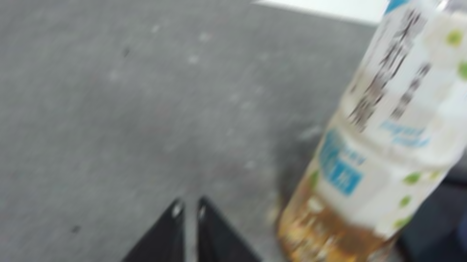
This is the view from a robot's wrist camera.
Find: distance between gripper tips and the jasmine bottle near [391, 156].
It's 12.1 centimeters.
